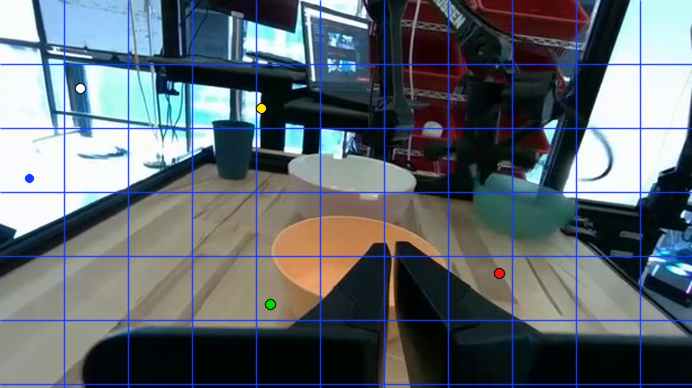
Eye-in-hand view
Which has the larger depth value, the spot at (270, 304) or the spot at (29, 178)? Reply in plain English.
The spot at (29, 178) is further away.
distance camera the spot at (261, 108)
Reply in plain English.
Close to 1.122m.
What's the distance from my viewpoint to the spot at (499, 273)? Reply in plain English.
Somewhere near 0.490m.
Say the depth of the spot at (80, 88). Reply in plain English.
The camera is 3.468m from the spot at (80, 88).
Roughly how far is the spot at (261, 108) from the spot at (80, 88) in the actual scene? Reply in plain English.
It comes to 3.330m.
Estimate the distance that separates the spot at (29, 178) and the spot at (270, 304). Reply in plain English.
They're about 3.268m apart.
